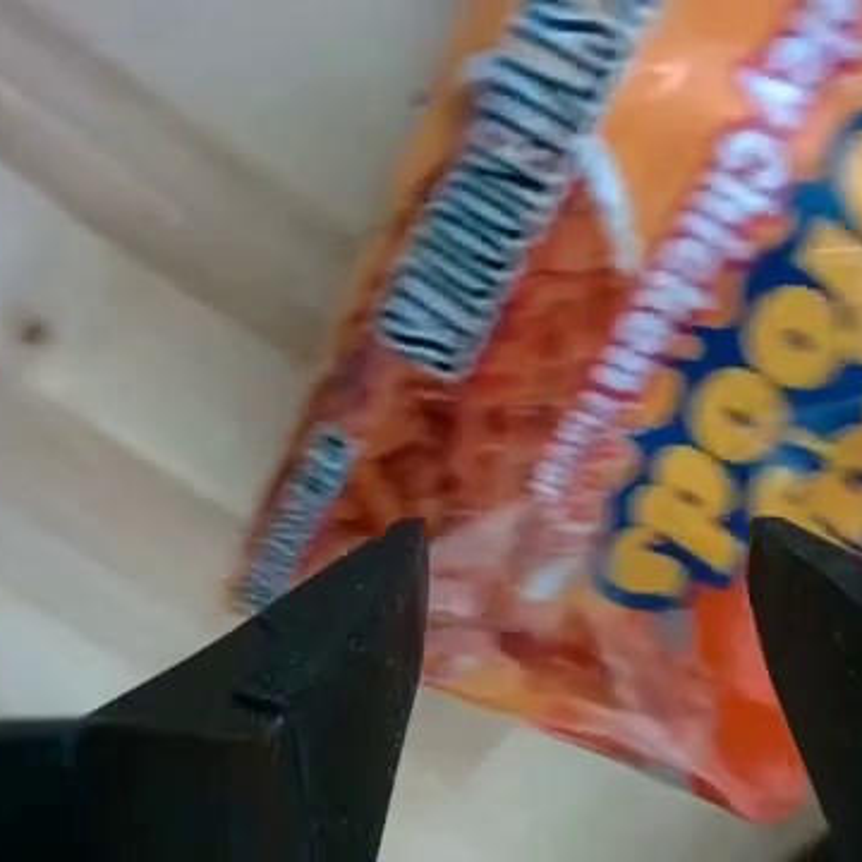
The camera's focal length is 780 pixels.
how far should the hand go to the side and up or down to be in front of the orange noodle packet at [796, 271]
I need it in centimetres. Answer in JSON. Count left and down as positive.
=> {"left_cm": -2.3, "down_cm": -4.0}
